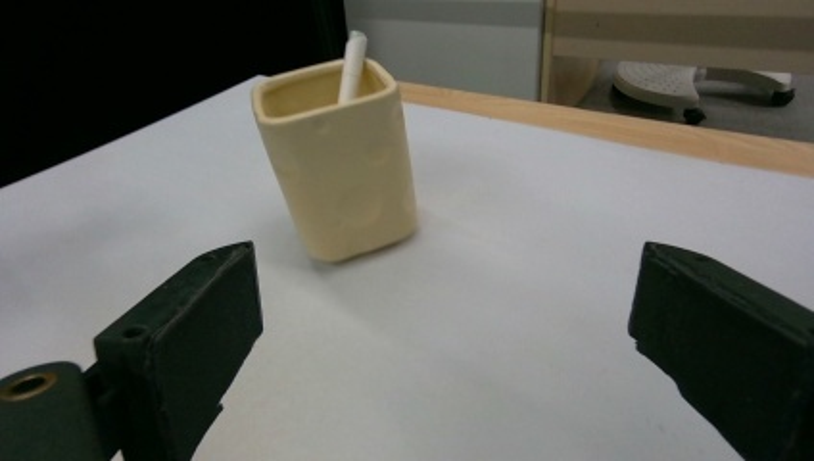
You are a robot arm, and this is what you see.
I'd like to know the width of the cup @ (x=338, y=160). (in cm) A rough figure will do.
Best guess: 8 cm.
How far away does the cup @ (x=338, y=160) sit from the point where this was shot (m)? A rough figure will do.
Roughly 0.23 m.
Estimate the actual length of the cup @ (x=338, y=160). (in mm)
Around 130 mm, longest side.
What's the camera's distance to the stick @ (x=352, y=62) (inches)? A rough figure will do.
It's 10 in away.
